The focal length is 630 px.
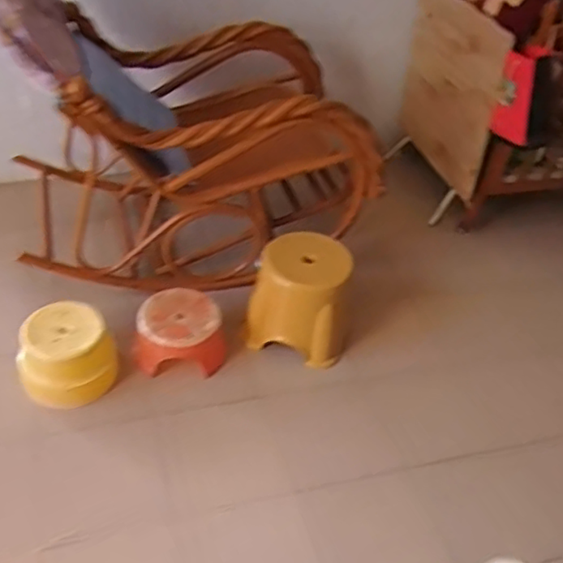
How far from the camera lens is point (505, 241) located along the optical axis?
243.4 centimetres

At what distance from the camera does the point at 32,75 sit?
1532 millimetres

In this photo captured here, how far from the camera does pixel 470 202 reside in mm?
2353

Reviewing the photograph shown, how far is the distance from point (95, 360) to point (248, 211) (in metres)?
0.67

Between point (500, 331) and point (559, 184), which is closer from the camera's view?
point (500, 331)

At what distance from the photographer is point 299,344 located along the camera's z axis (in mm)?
1857

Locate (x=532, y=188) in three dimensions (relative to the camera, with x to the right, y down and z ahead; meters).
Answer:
(0.959, -0.354, 2.469)

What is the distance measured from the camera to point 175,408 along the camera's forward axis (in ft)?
5.63

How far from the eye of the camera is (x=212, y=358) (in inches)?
69.96

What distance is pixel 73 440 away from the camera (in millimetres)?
1665

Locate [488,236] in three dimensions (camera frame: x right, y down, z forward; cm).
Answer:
(78.6, -17.0, 244.0)

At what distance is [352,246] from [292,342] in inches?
17.84

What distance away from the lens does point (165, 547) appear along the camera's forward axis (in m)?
1.44

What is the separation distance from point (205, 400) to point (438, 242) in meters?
1.17

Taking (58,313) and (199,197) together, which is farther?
(199,197)

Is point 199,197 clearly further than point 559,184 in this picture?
No

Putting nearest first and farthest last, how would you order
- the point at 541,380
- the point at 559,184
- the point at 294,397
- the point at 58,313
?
the point at 58,313, the point at 294,397, the point at 541,380, the point at 559,184

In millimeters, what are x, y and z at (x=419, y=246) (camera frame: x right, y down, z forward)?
(524, -133, 2429)

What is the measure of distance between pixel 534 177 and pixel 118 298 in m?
1.58

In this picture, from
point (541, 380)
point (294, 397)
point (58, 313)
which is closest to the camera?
point (58, 313)

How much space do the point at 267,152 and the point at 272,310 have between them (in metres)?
0.45

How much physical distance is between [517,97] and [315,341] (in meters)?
0.98

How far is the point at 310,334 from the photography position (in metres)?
1.84
